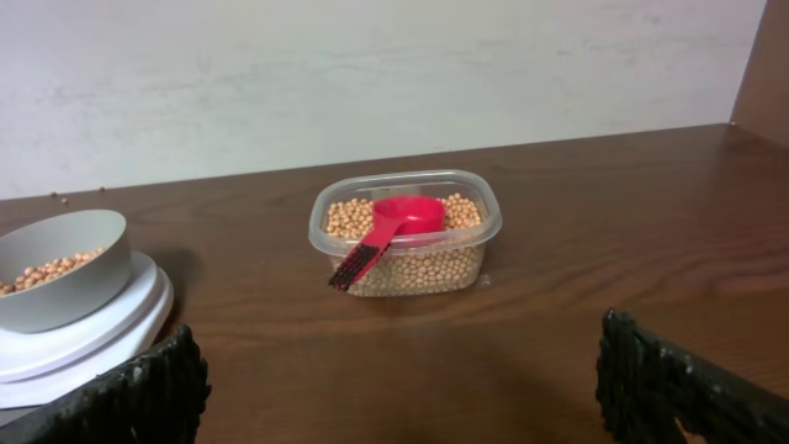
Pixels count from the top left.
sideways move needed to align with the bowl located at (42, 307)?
Left 10 in
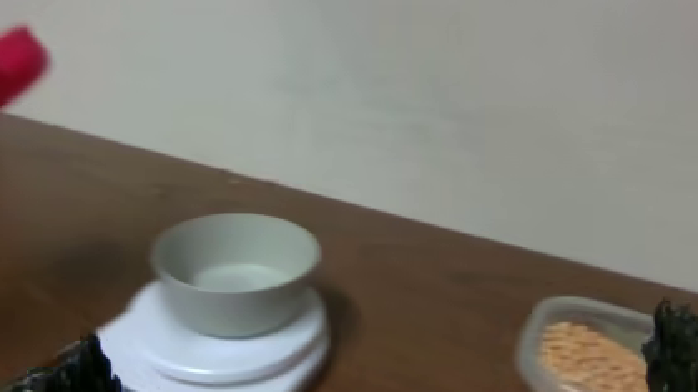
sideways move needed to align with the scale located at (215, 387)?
Left 4 in
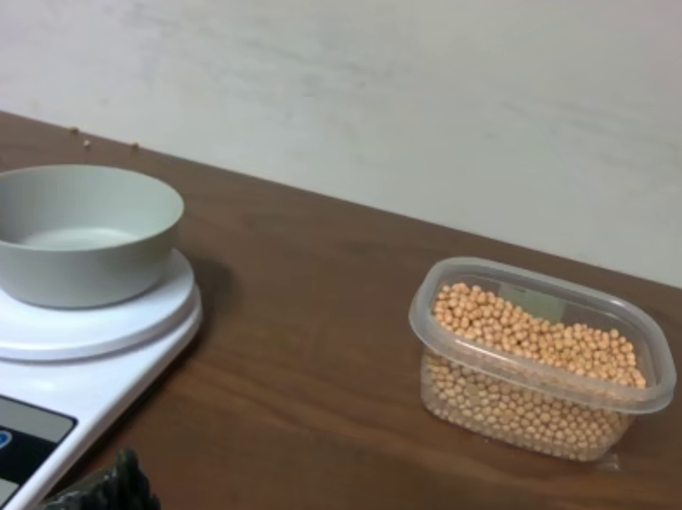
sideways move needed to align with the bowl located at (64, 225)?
Left 9 in
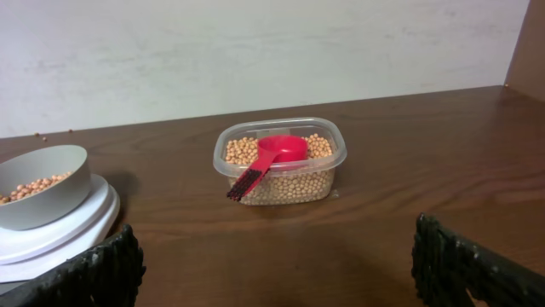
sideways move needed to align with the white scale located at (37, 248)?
Left 9 in
